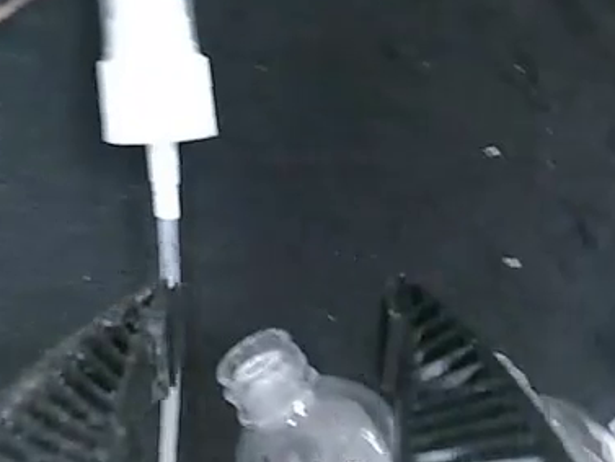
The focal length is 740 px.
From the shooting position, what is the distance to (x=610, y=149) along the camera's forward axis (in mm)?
189

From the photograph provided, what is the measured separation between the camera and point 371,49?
0.170 meters

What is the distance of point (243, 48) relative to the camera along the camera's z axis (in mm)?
163

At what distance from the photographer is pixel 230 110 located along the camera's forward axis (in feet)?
0.544

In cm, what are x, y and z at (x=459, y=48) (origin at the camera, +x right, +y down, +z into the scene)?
(3.5, -4.2, 17.4)

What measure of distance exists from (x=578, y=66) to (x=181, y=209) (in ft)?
0.327

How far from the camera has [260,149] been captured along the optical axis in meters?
0.169

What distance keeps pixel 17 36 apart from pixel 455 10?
98mm

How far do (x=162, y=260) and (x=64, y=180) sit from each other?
2.8cm

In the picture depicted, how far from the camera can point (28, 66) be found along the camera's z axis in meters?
0.153

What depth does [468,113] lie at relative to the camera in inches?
7.04

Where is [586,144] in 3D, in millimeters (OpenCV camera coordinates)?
(67, -21, 188)

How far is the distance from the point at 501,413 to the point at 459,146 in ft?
0.297

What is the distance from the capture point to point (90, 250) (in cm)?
16.6

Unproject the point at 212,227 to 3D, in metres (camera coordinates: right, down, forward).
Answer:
(-0.022, -0.001, 0.172)

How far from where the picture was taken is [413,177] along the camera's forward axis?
17.9 centimetres
